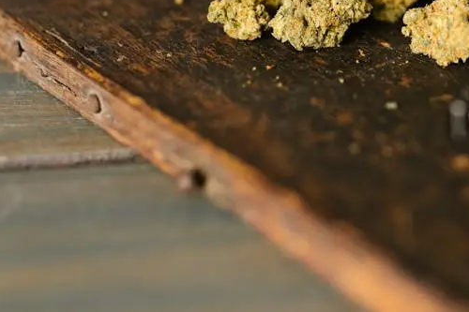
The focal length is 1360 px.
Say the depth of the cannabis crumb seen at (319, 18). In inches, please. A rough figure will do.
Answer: Measured from the camera, the cannabis crumb seen at (319, 18) is 15 in away.
